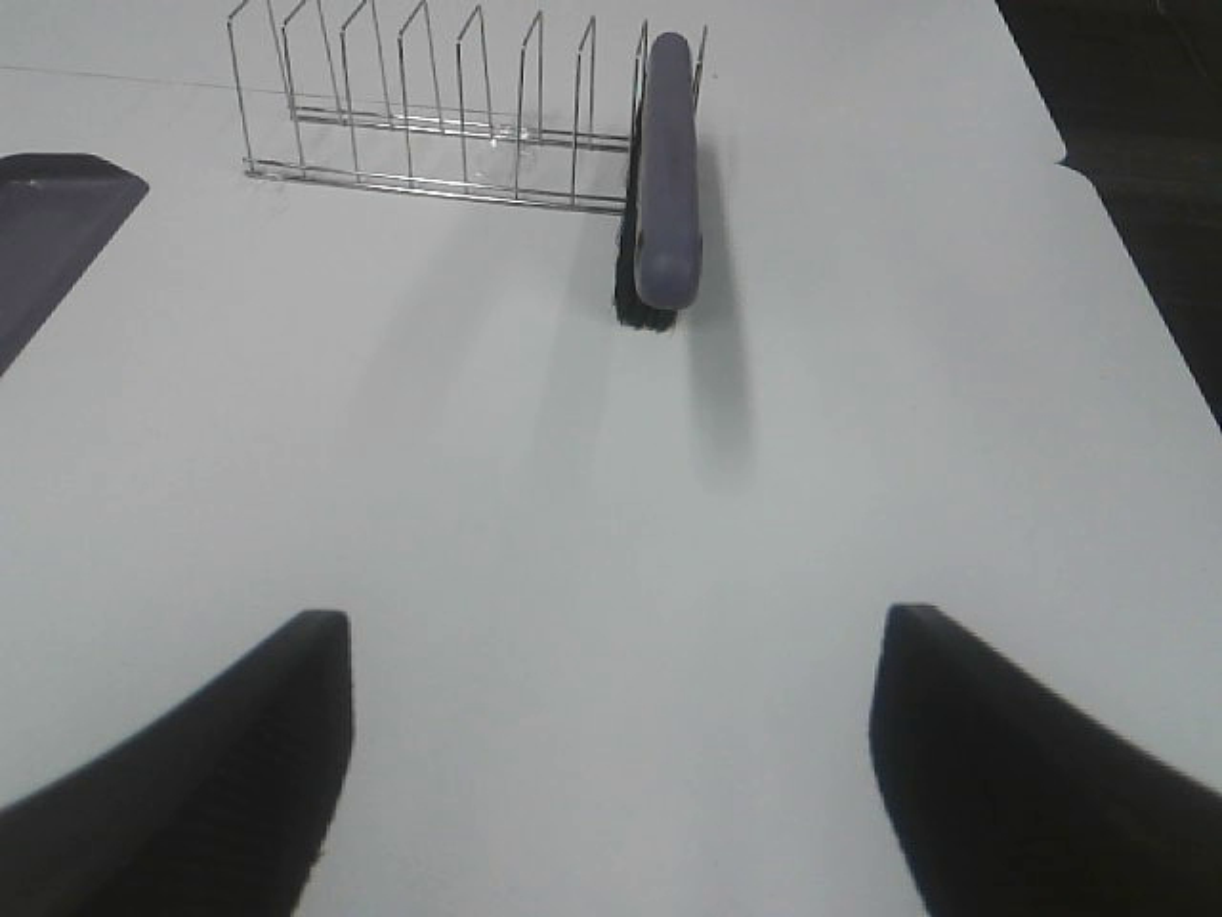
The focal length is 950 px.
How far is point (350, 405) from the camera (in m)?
0.514
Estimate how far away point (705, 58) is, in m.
0.831
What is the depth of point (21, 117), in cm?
70.0
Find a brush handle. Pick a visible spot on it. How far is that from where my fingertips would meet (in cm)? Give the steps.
Where the fingertips would meet: at (612, 673), depth ≈ 12.0 cm
Brush handle: at (669, 239), depth ≈ 41.1 cm
Ahead = object depth - fingertip depth = 41.1 - 12.0 = 29.1 cm
Right of the fingertips ≈ 2.5 cm
Down from the fingertips ≈ -11.1 cm
Straight-line distance = √(ahead² + right² + down²) = √(29.1² + 2.5² + (-11.1)²) = 31.2 cm
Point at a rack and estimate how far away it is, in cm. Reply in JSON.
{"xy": [409, 144], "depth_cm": 69.7}
